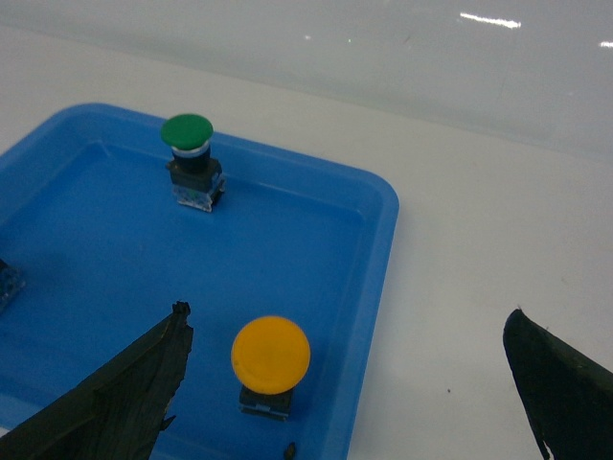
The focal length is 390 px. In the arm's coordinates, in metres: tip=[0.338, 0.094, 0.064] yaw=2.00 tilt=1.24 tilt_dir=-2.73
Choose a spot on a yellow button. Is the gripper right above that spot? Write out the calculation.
Yellow button: pixel (270, 354)
Spot straight below the gripper: (314, 449)
Error right in the picture ≈ -0.024 m
Error up in the picture ≈ 0.029 m
Picture right, in the arm's axes = (cos(yaw), sin(yaw)) = (cos(2.00), sin(2.00)) = (-0.416, 0.909)
Picture up, in the arm's axes = (-sin(yaw), cos(yaw)) = (-0.909, -0.416)
Move = error right × picture right + error up × picture up = -0.024 × (-0.416, 0.909) + 0.029 × (-0.909, -0.416) = (-0.016, -0.034) m
New position = tip + move = (0.338, 0.094) + (-0.016, -0.034) = (0.322, 0.060) m
Length of the move = √((-0.016)² + (-0.034)²) = 0.038 m
Lined up (within 0.02 m)? 0.038 ≥ 0.02, so no
